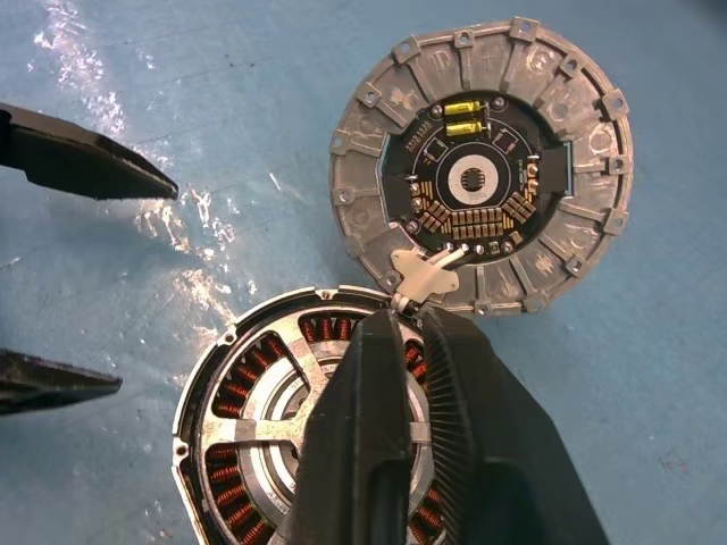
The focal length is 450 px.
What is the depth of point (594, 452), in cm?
18.0
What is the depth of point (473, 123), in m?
0.146
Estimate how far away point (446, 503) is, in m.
0.069
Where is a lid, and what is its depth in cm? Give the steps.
Position in the image: (483, 153)
Opposite edges: (331, 186), (631, 152)
Size in pixels = √((631 - 331)² + (186 - 152)²) = 302 px
Real size ≈ 9.6 cm
Depth = focal length × real size / size in pixels = 450 × 9.6 / 302 = 14.3 cm
